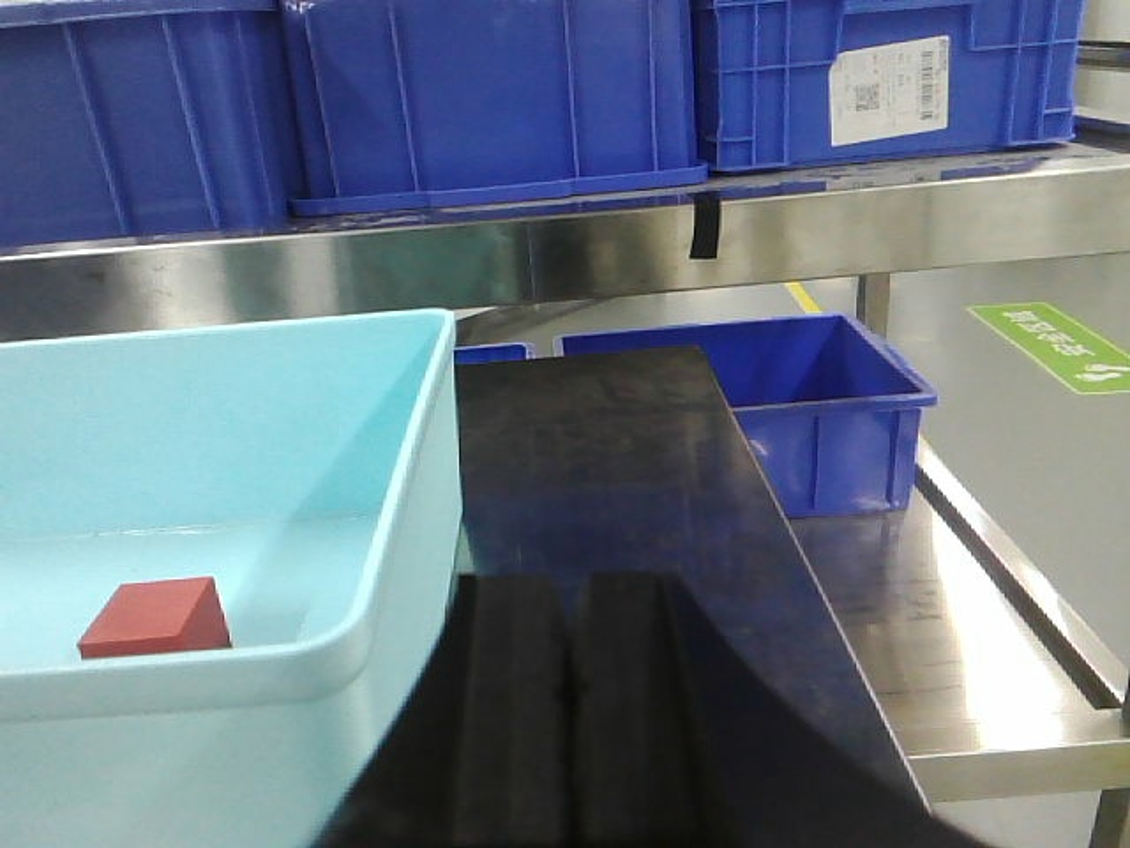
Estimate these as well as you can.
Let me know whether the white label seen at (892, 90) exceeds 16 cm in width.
Nope.
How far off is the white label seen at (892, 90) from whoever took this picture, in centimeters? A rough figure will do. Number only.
73
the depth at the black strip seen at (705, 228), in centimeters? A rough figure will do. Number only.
57
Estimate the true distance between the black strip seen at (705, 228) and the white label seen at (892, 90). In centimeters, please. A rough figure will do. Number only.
29
